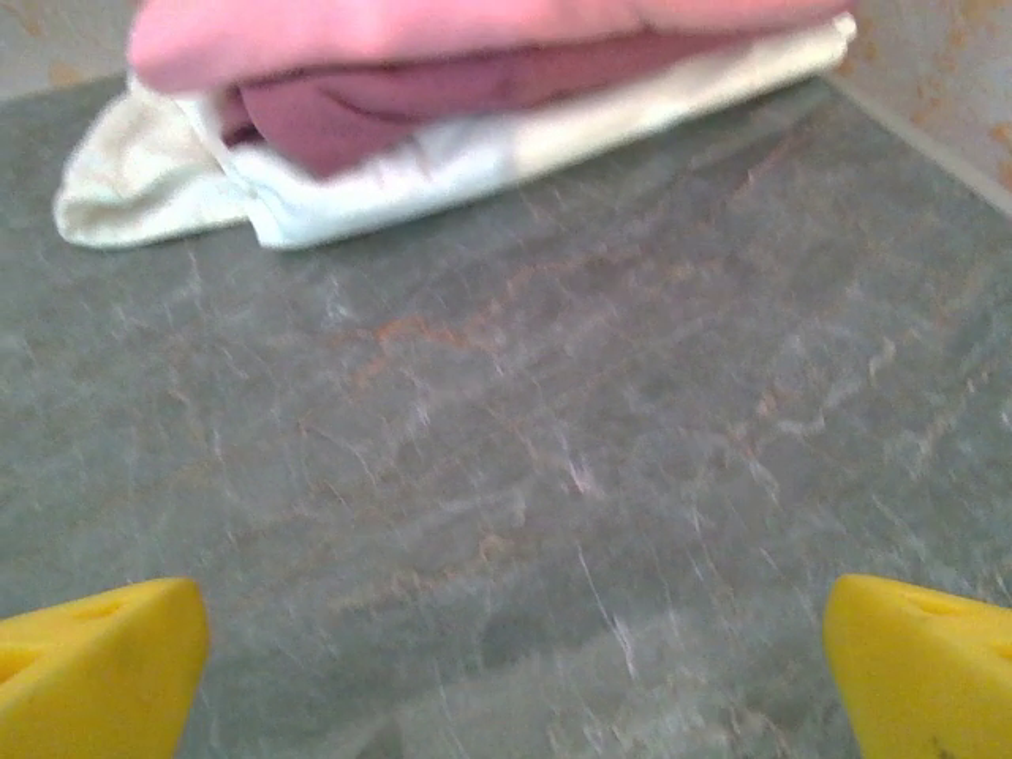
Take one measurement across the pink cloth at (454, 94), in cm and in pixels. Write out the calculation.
Real size ~ 19.0 cm
Opposite edges: (228, 142), (742, 35)
Apparent size = sqrt((742 - 228)**2 + (142 - 35)**2) = 525 px
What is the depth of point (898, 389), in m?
0.166
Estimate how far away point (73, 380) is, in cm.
20.0
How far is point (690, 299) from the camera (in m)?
0.194
